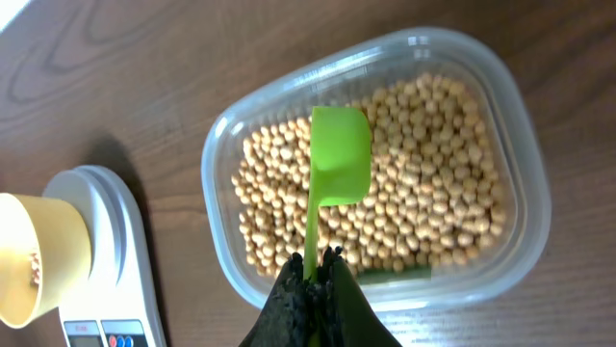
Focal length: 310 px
[request] When you look at this picture and think about how far things are from the camera, which would you say is nearer, the spot at column 108, row 52 or the spot at column 290, row 236?
[reply] The spot at column 290, row 236
[request] Looking at this photo, what's the depth of the spot at column 110, row 188? Use meters.
[reply] About 0.304 metres
[request] how far away is the spot at column 531, row 214 from the camera in this shot
Use meters.
[reply] About 0.113 metres
[request] what is distance of the spot at column 353, row 84 to the camera
Use meters.
[reply] About 0.159 metres
[request] I want to know how far the spot at column 379, row 256 is from the camera. Use meters.
[reply] About 0.158 metres
[request] Report the depth value at the spot at column 202, row 202. Use meters.
[reply] About 0.282 metres
